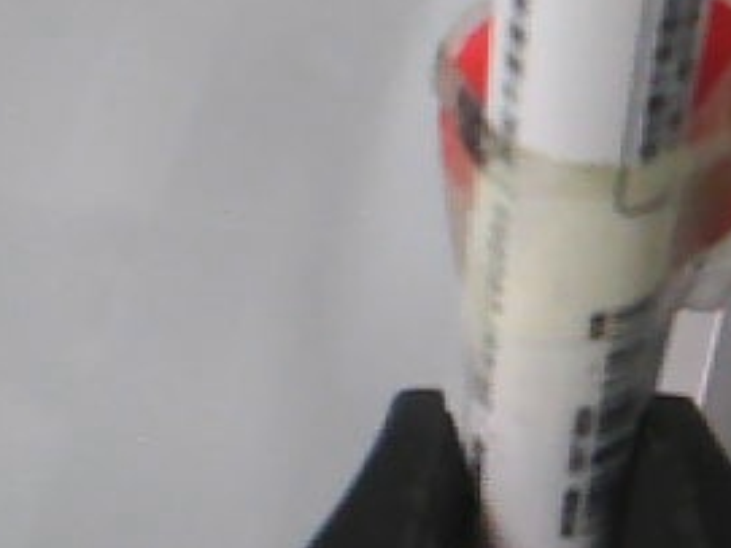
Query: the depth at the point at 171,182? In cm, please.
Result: 21.5 centimeters
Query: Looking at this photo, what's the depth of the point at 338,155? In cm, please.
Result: 23.3 centimeters
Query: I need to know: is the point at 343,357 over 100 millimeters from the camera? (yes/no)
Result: yes
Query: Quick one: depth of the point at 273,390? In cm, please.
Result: 22.8 centimeters
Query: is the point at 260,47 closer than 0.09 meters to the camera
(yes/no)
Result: no
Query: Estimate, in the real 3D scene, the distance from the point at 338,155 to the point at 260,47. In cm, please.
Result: 2.4 centimeters
